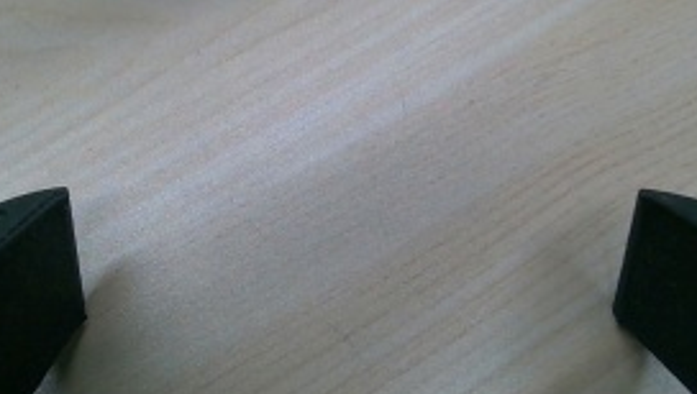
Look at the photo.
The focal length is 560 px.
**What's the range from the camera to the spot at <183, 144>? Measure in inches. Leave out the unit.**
4.5

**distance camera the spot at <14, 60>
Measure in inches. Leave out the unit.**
4.7

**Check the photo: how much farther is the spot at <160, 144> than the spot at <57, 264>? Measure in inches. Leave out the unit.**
1.4

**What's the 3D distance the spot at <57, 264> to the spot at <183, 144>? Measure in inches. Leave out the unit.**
1.7

